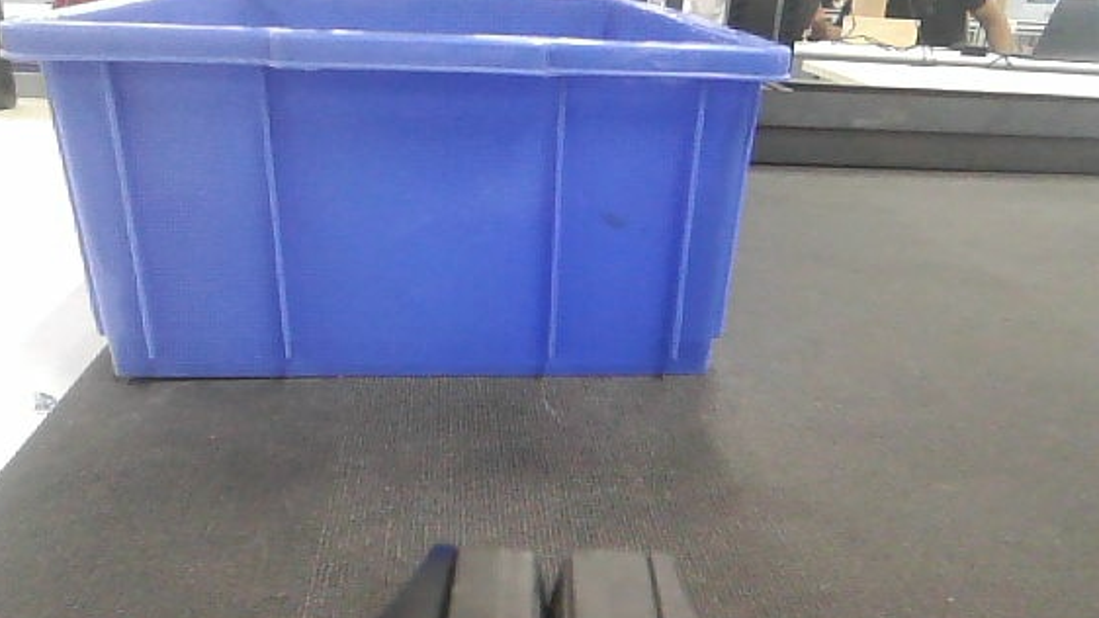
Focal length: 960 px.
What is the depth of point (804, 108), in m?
1.053
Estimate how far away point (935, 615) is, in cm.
34.2
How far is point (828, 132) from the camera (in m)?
1.062
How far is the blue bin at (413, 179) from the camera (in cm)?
44.5
